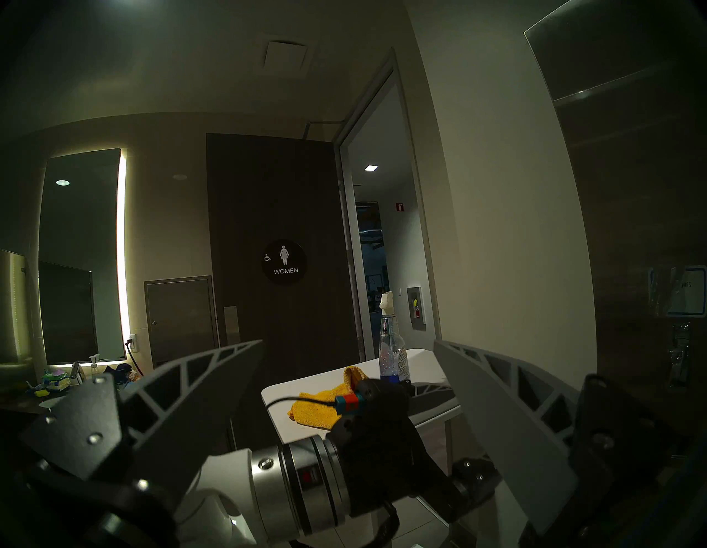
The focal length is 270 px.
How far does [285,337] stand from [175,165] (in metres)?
1.38

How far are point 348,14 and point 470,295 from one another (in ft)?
5.13

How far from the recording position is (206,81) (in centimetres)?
152.5

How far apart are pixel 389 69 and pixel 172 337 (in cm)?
202.2

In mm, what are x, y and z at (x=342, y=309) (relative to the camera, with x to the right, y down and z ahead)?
(-43, 271, 1913)

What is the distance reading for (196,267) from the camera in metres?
1.70

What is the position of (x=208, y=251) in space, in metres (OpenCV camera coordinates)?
(-0.939, -0.134, 1.737)

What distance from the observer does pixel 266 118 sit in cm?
194.3

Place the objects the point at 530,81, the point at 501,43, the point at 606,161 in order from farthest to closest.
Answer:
the point at 501,43 > the point at 530,81 > the point at 606,161

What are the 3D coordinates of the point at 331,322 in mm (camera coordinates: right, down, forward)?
(-121, 357, 1864)

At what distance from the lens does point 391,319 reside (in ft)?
2.25

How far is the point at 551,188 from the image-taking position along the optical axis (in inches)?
15.53

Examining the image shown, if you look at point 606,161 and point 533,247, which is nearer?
point 606,161

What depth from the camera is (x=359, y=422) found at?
0.19 m

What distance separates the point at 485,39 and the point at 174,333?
2.02 meters

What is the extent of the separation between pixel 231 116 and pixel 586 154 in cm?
219.4

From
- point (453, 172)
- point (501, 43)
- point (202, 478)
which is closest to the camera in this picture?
point (202, 478)

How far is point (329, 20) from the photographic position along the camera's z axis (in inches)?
48.90

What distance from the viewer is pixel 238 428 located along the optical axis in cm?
155.2

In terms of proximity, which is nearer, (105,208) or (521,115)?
(521,115)

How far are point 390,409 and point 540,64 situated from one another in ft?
1.70

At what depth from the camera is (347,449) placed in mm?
189

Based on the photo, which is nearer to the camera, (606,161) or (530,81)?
(606,161)
